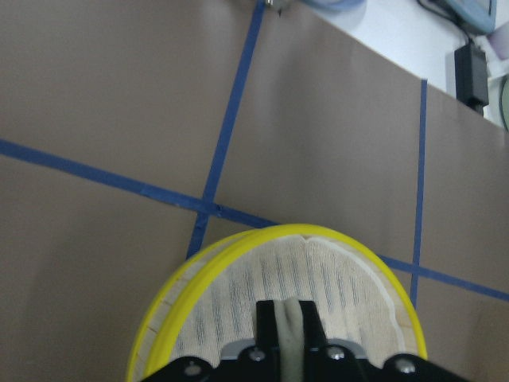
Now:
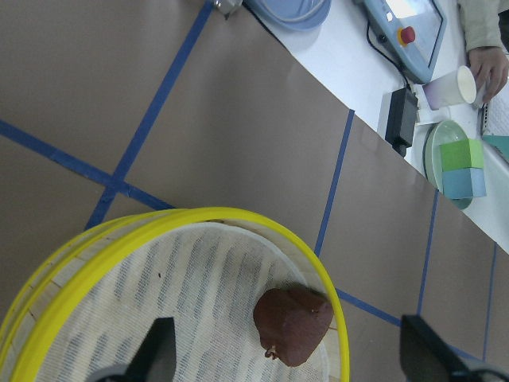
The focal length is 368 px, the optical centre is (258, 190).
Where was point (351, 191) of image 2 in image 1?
[439, 167]
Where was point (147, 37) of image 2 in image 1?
[207, 50]
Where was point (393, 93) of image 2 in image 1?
[456, 52]
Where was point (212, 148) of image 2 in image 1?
[291, 151]
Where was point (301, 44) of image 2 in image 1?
[351, 22]
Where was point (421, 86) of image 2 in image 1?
[485, 37]
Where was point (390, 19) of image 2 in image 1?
out of view
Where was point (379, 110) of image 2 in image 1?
[445, 72]
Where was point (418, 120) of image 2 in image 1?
[489, 74]
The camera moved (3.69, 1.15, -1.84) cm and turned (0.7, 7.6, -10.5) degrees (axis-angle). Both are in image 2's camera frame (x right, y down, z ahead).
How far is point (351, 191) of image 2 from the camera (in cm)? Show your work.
Same point in image 1: (439, 167)
Lens distortion: small
Without the rotation = (439, 167) rotated by (-0.7, -7.6, 10.5) degrees = (383, 200)
Disparity in x = 383 - 351 = 32 px
Pixels from centre = 383 - 258 = 125 px
Depth = (focal length * move right - pixels from centre * move ahead) / disparity = (368 * 3.69 - 125 * (-1.84)) / 32 = (1357.92 - (-230)) / 32 = 1587.92 / 32 = 49.6 cm
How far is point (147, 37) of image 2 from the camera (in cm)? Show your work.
Same point in image 1: (207, 50)
Lens distortion: small
Without the rotation = (207, 50) rotated by (-0.7, -7.6, 10.5) degrees = (183, 40)
Disparity in x = 183 - 147 = 36 px
Pixels from centre = 183 - 258 = -75 px
Depth = (focal length * move right - pixels from centre * move ahead) / disparity = (368 * 3.69 - (-75) * (-1.84)) / 36 = (1357.92 - 138) / 36 = 1219.92 / 36 = 33.9 cm
